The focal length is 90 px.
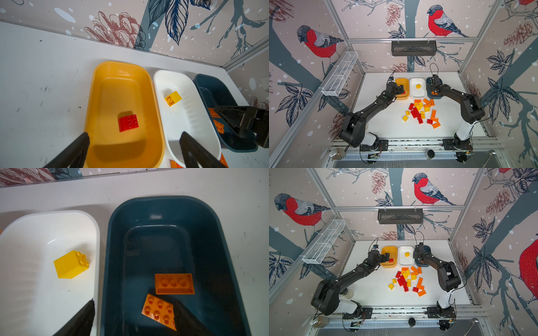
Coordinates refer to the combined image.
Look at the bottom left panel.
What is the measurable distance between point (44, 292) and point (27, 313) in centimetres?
3.8

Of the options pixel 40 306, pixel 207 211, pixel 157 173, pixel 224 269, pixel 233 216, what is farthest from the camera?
pixel 157 173

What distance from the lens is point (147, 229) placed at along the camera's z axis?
203 mm

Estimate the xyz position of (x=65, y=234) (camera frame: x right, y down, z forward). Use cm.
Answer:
(-14.8, -3.4, 20.5)

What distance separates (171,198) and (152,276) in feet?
0.426

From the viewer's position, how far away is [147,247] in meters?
0.195

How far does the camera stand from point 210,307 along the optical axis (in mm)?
146

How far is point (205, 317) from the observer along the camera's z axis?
0.154 meters

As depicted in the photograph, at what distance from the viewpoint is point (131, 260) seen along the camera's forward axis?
189 mm

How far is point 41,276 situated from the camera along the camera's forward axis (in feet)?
0.624

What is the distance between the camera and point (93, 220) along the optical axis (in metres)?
0.147

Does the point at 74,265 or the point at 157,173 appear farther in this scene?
the point at 157,173

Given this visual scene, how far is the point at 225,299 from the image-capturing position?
0.123 metres

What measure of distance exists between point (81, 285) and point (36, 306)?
0.291 feet

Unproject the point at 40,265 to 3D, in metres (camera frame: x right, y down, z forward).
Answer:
(-0.193, 0.028, 0.195)

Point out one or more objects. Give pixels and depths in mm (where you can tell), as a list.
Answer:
- white tray (29, 226): 172 mm
- yellow brick (69, 265): 162 mm
- dark blue tray (116, 240)

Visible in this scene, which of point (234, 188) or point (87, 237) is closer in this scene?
point (87, 237)

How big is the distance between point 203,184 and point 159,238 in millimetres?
182
